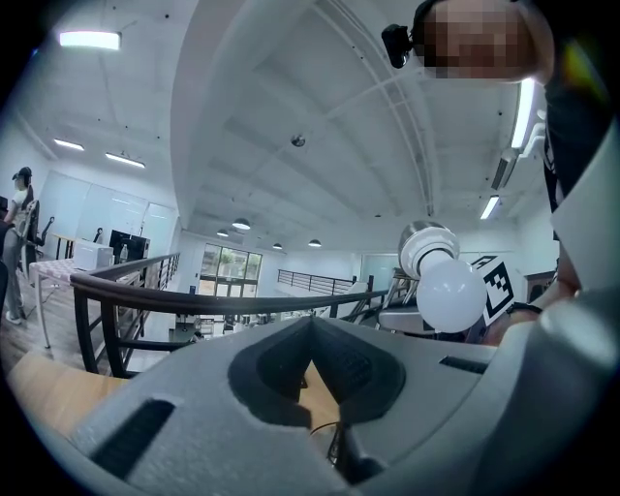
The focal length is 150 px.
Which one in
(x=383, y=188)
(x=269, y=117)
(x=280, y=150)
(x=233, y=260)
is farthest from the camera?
(x=233, y=260)

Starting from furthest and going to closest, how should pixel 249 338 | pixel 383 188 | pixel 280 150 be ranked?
pixel 383 188 → pixel 280 150 → pixel 249 338

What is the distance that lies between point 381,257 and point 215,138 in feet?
23.627

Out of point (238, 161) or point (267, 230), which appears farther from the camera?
point (267, 230)

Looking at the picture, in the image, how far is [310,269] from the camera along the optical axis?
6.733 meters

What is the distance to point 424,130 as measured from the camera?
1.554m

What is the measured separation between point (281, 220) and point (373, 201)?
4.130 m

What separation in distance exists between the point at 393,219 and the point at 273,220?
17.041 ft

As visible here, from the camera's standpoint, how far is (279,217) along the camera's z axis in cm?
663.0

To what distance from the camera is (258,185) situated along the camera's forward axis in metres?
4.288

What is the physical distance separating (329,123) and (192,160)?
3345 millimetres

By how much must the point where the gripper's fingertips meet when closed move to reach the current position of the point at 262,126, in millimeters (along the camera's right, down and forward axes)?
(-954, -2386, 2183)

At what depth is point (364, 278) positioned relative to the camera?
21.378 ft

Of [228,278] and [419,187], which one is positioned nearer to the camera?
[419,187]

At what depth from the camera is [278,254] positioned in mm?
7156

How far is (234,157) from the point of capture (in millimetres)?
3127

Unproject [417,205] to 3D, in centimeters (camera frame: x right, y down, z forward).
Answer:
(347.0, -132.9, 408.8)

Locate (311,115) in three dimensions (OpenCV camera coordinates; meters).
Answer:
(0.010, -2.184, 1.962)

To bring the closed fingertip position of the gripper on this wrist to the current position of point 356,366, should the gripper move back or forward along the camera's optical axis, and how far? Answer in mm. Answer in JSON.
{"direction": "back", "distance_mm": 44}

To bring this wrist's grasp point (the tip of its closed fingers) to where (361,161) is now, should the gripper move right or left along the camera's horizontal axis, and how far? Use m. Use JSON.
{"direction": "right", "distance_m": 1.127}

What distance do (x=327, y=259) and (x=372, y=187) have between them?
3739mm

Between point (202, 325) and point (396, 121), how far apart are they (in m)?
9.595

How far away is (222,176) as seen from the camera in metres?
3.829

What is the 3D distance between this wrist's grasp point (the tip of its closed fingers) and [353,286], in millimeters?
4901

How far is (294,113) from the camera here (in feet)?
6.587

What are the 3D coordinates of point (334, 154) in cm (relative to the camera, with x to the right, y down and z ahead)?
(51.8, -200.5, 286.2)

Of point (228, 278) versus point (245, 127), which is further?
point (228, 278)
